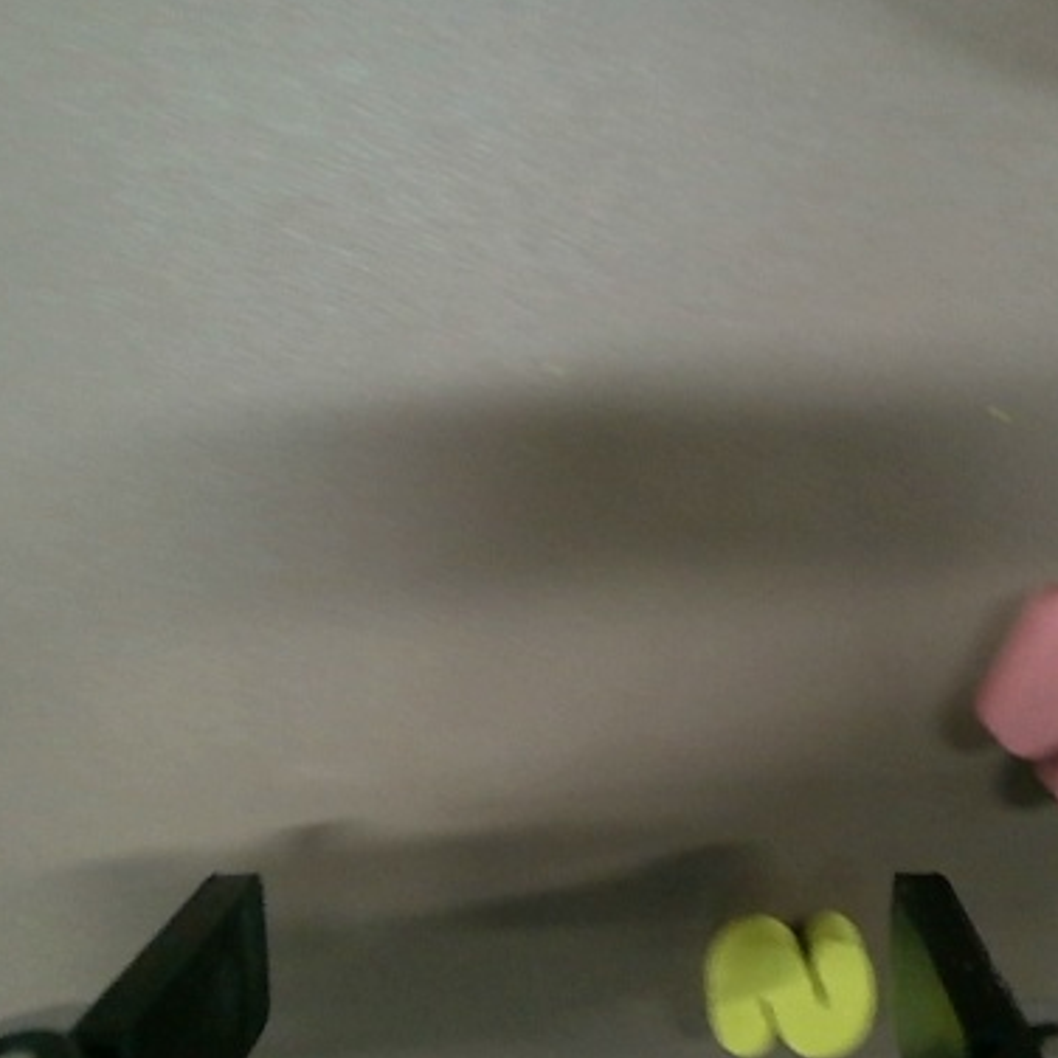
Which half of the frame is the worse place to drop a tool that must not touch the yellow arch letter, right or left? right
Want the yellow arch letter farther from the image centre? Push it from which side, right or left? left
